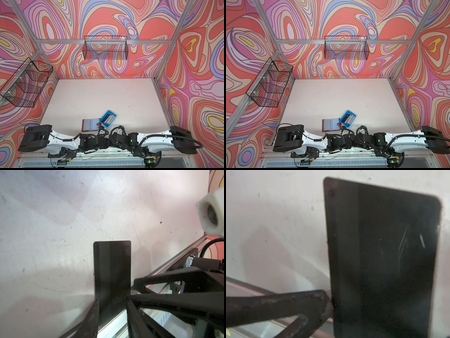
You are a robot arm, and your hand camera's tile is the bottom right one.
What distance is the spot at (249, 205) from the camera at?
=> 15.1 cm
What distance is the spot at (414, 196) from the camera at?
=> 7.6 cm
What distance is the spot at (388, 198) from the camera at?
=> 8.4 cm
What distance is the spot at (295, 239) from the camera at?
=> 13.3 cm
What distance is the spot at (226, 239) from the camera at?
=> 18.7 cm
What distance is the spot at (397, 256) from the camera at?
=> 9.1 cm
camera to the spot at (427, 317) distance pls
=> 9.3 cm
